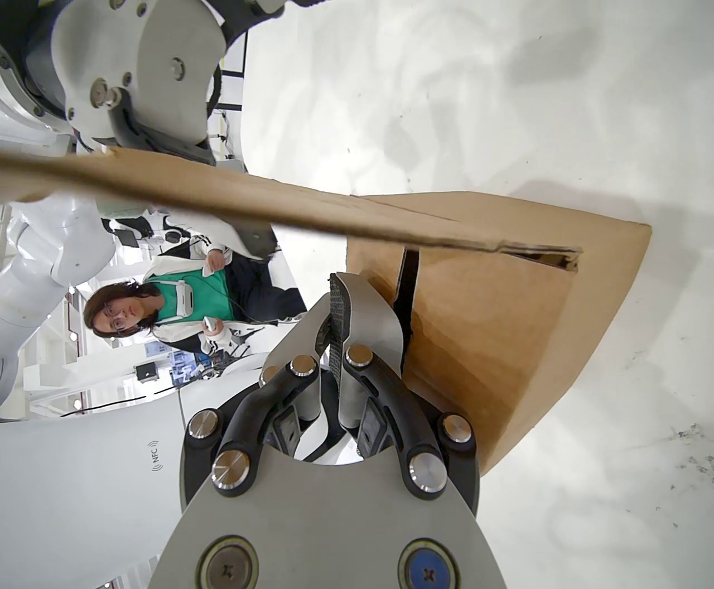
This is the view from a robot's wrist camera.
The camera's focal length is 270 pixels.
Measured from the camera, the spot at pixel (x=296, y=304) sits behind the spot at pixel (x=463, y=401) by 102.9 centimetres.
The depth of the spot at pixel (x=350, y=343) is 8.8 centimetres.
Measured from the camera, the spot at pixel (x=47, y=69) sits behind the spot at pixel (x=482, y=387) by 2.8 centimetres.
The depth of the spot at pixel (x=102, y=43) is 9.5 centimetres.
